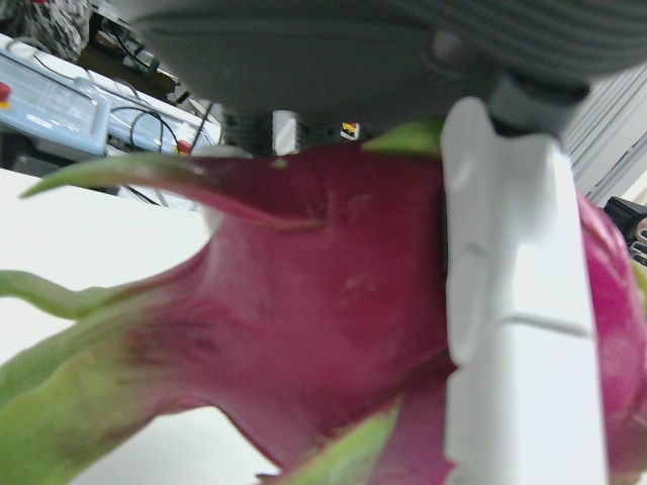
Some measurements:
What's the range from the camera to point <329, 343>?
About 3.8 inches
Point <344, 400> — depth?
About 4.0 inches
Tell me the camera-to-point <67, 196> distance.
About 17.3 inches
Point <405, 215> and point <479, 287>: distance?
About 0.9 inches
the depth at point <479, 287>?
About 2.8 inches
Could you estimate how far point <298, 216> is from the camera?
About 3.7 inches
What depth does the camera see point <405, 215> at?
About 3.5 inches
